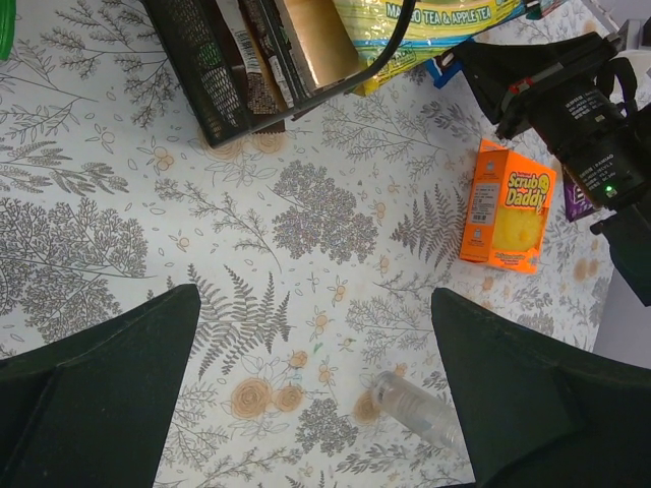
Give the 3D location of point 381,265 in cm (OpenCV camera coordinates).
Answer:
(6.9, 1.9, 43.1)

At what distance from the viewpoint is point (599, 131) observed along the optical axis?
0.323 m

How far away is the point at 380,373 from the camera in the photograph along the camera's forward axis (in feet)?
1.476

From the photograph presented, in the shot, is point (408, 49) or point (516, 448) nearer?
point (516, 448)

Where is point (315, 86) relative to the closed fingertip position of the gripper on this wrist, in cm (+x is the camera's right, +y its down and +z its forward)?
(0.1, -9.2, 3.3)

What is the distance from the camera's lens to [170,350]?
12.3 cm

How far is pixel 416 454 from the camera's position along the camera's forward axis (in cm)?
49.8

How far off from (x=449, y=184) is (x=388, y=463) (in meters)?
0.340

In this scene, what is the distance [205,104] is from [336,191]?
146 mm

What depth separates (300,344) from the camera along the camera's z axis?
391mm

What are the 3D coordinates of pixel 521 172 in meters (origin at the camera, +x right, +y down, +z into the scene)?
(0.240, -0.089, 0.467)

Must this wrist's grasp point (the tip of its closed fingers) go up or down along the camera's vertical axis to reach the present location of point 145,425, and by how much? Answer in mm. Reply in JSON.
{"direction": "down", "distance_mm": 30}

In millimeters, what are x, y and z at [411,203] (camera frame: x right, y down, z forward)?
(104, -48, 440)

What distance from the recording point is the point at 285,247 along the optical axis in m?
0.370

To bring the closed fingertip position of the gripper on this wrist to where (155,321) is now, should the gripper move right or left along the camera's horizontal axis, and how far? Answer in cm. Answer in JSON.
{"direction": "left", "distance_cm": 4.4}

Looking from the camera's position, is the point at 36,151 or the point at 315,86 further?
the point at 36,151

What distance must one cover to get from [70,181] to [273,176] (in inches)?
6.13

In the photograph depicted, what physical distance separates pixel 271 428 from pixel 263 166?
25.0 centimetres

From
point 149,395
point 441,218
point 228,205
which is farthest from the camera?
point 441,218

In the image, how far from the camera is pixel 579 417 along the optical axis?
0.065 metres

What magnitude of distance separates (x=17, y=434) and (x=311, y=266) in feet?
1.074

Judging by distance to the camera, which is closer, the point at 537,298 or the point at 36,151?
the point at 36,151

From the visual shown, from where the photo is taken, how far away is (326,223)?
0.389 meters

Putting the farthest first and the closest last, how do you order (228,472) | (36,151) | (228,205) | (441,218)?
1. (441,218)
2. (228,472)
3. (228,205)
4. (36,151)

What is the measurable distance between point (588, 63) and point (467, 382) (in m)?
0.340

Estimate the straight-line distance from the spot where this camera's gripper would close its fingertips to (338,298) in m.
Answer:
0.261

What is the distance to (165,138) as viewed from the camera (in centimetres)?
30.6
